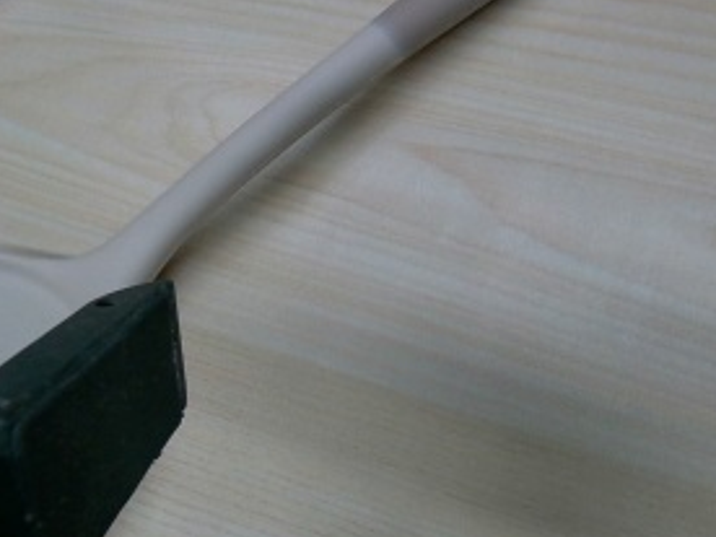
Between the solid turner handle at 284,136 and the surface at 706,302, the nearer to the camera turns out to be the surface at 706,302.
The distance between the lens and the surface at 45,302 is 0.173 m.
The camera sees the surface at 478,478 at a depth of 0.136 m.
